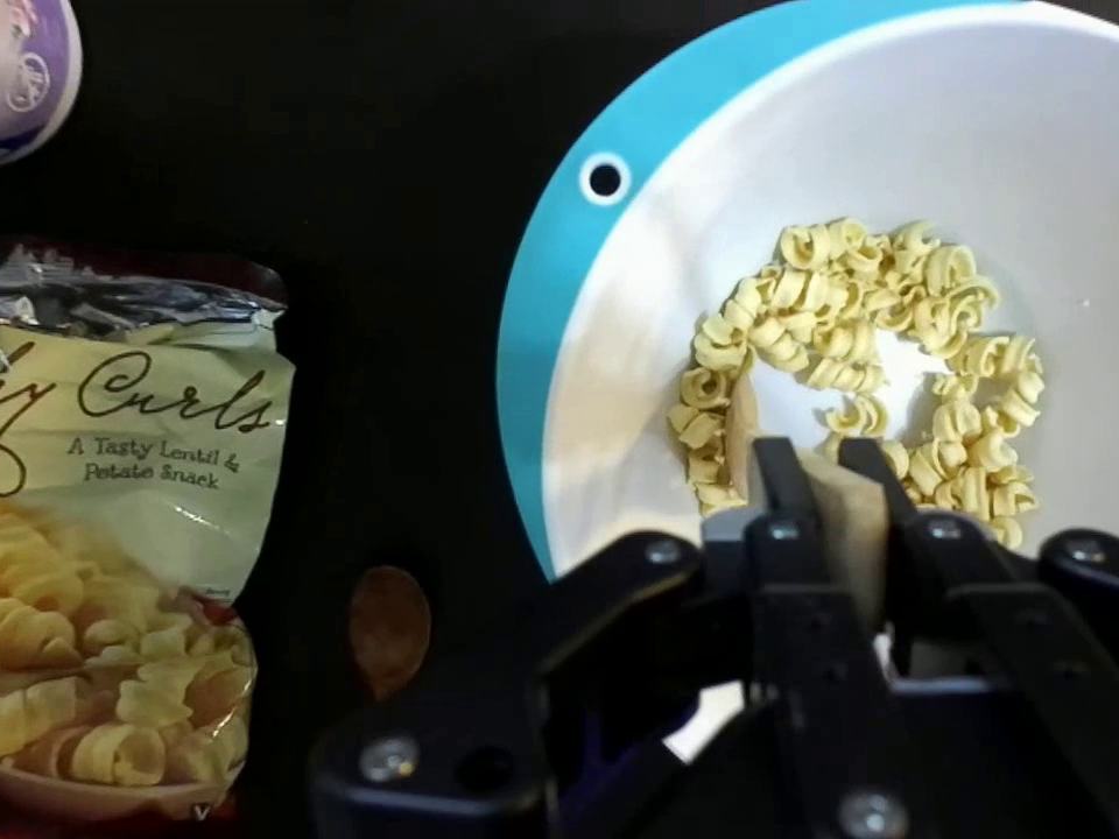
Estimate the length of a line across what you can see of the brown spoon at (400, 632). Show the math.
Real size ~ 4.2 cm
Edges: (347, 632), (430, 632)
Size in pixels = 430 - 347 = 83 px
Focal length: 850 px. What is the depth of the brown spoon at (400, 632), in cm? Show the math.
Depth = focal length * real size / size in pixels = 850 * 4.2 / 83 = 43.0 cm
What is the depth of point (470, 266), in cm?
41.4
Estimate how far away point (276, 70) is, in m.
0.39
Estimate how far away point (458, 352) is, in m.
0.42
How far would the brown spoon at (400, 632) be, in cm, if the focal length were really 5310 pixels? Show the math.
Depth = focal length * real size / size in pixels = 5310 * 4.2 / 83 = 268.7 cm
